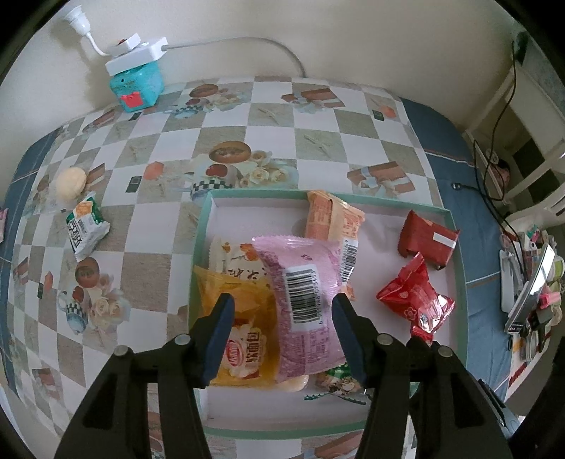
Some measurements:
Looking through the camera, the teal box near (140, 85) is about 22.1 cm away.
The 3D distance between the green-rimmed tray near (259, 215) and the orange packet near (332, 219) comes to 7.5 cm.
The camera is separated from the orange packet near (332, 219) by 17.8 cm.
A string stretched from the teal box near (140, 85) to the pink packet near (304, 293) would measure 38.4 cm.
